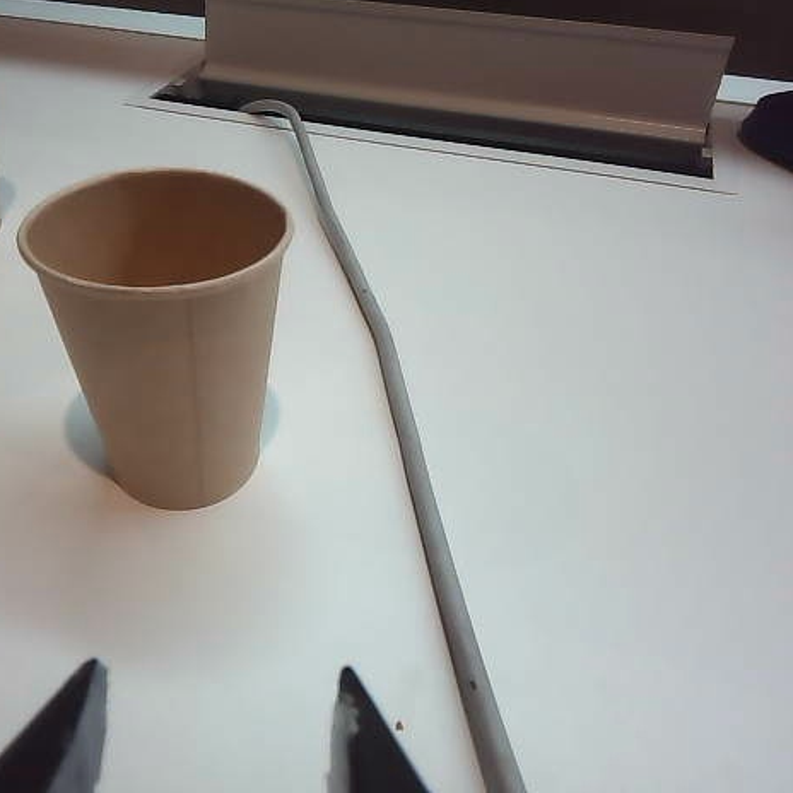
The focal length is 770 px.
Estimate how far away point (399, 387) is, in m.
0.303
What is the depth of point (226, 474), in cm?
25.5
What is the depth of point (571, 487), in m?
0.267
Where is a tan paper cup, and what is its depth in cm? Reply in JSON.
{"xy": [168, 339], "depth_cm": 20.6}
